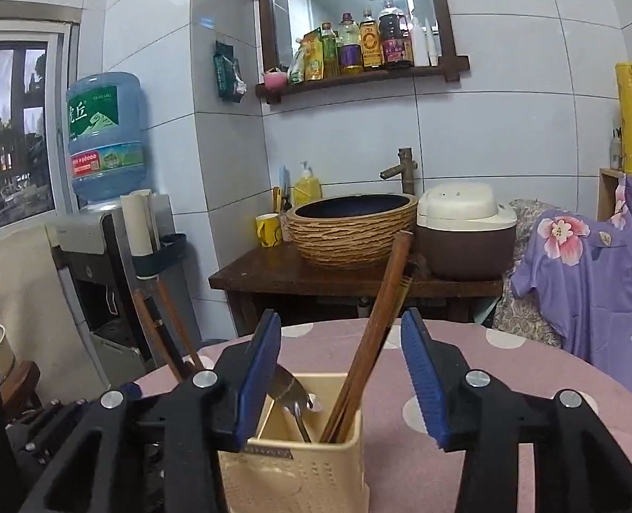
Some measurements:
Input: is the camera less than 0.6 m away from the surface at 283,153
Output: no
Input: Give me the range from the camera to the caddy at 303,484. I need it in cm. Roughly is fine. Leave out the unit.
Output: 19
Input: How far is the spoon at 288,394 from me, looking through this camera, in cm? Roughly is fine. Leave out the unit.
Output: 22
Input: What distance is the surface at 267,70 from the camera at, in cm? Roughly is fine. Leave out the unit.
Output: 110
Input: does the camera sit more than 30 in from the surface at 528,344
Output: no
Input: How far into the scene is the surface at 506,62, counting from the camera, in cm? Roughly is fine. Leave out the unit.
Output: 82
